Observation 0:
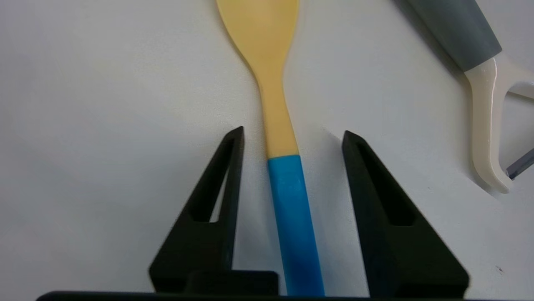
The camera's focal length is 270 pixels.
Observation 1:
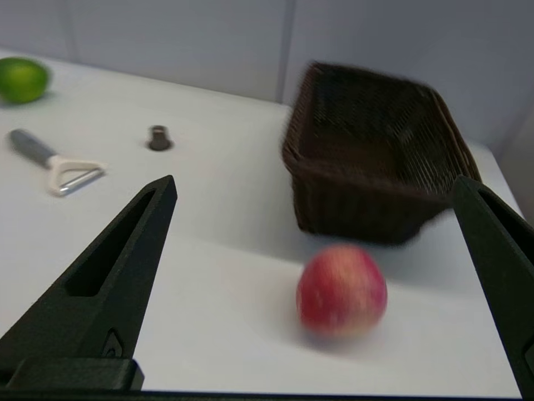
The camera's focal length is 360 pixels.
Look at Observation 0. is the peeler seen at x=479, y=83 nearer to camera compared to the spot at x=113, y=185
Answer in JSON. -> {"value": false}
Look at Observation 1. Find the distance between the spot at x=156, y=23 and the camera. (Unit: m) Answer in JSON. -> {"value_m": 0.61}
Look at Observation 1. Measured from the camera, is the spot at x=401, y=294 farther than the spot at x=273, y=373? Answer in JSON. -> {"value": true}
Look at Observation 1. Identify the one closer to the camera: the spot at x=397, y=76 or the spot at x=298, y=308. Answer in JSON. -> {"value": "spot at x=298, y=308"}
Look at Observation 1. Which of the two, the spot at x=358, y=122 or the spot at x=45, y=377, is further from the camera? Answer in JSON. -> {"value": "spot at x=358, y=122"}
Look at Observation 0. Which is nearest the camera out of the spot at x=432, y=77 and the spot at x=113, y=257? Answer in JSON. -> {"value": "spot at x=113, y=257"}
